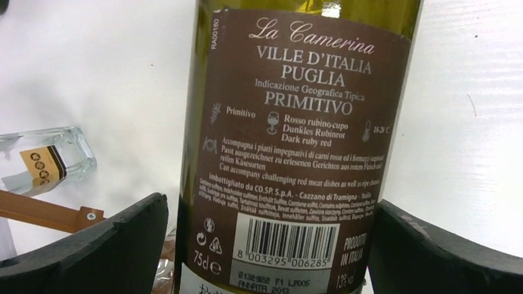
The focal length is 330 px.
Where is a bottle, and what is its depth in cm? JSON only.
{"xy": [304, 41], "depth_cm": 8.1}
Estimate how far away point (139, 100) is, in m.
0.343
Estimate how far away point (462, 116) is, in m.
0.211
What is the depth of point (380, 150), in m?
0.096
